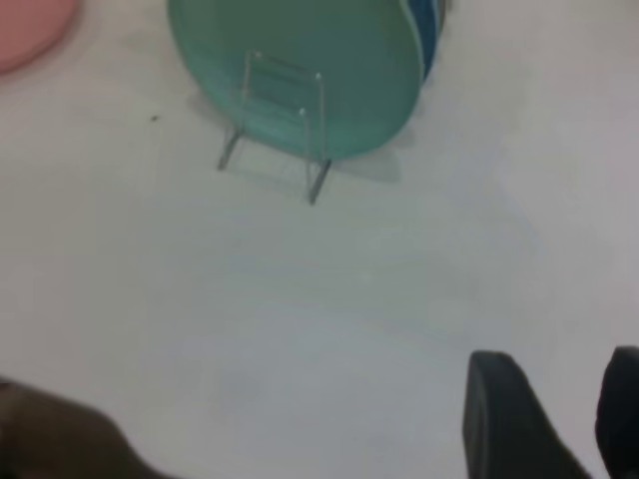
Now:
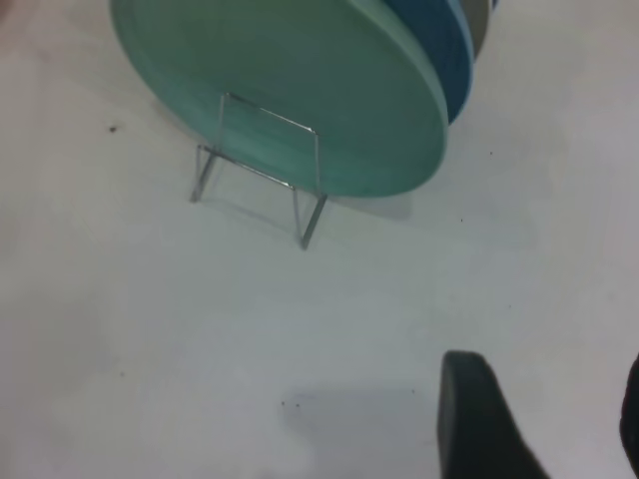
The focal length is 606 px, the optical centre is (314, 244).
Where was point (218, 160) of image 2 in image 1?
[240, 138]
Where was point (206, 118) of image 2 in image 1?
[233, 100]
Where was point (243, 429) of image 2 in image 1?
[263, 341]
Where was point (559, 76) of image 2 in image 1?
[516, 82]
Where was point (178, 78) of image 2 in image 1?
[212, 63]
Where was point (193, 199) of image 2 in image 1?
[220, 166]
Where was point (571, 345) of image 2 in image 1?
[544, 278]
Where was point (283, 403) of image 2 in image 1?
[297, 321]
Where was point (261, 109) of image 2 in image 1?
[277, 86]
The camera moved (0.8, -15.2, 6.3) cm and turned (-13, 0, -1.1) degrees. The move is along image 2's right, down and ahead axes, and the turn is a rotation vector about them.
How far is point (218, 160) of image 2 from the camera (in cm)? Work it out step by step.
Match in image 1: (240, 138)
Lens distortion: small
Without the rotation = (240, 138) rotated by (13, 0, 1.1) degrees = (238, -14)
Parallax in y = -14 - 160 = -174 px
Pixels from centre = -14 - 244 = -258 px
Depth = (focal length · move down - pixels from centre · move ahead) / parallax = (606 · (-15.2) - (-258) · 6.3) / (-174) = (-9211.2 - (-1625.4)) / (-174) = -7585.8 / (-174) = 43.6 cm
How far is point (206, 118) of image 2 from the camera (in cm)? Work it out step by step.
Match in image 1: (233, 100)
Lens distortion: small
Without the rotation = (233, 100) rotated by (13, 0, 1.1) degrees = (230, -58)
Parallax in y = -58 - 118 = -176 px
Pixels from centre = -58 - 244 = -302 px
Depth = (focal length · move down - pixels from centre · move ahead) / parallax = (606 · (-15.2) - (-302) · 6.3) / (-176) = (-9211.2 - (-1902.6)) / (-176) = -7308.6 / (-176) = 41.5 cm
